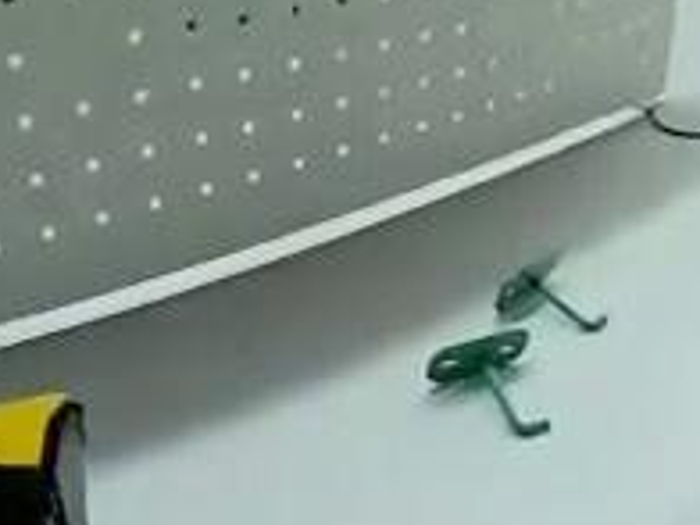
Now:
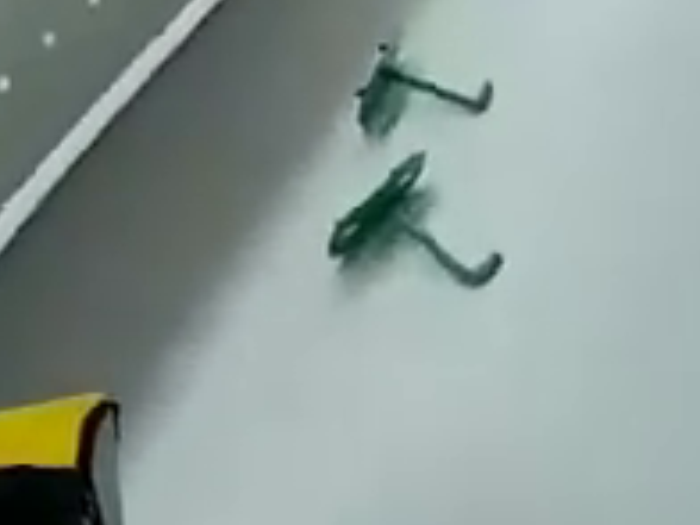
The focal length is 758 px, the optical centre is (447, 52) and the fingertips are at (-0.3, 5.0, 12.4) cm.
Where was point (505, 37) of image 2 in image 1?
[640, 289]
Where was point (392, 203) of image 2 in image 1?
[488, 361]
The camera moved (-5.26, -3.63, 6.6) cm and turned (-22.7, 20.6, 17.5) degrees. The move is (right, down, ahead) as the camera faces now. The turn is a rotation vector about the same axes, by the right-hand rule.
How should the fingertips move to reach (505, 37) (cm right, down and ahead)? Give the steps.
In image 1: (640, 289)
Lens distortion: too large to triangulate
Depth by eye ≈ 31.0 cm
Right of the camera = (x − centre x) × depth / focal length = (505 − 447) × 31.0 / 758 = 2.4 cm
Down from the camera = (y − centre y) × depth / focal length = (37 − 52) × 31.0 / 758 = -0.6 cm
Offset = (right, down, depth) − fingertips = (2.4, -0.6, 31.0) − (-0.3, 5.0, 12.4) = (2.7, -5.6, 18.6) cm
Would closing now pinch that exact spot? no
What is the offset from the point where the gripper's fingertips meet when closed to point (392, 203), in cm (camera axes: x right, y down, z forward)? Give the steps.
In image 1: (488, 361)
Lens distortion: too large to triangulate
Depth by eye ≈ 24.0 cm
Right of the camera = (x − centre x) × depth / focal length = (392 − 447) × 24.0 / 758 = -1.7 cm
Down from the camera = (y − centre y) × depth / focal length = (203 − 52) × 24.0 / 758 = 4.8 cm
Offset = (right, down, depth) − fingertips = (-1.7, 4.8, 24.0) − (-0.3, 5.0, 12.4) = (-1.4, -0.2, 11.6) cm
Would closing now pinch that exact spot? no
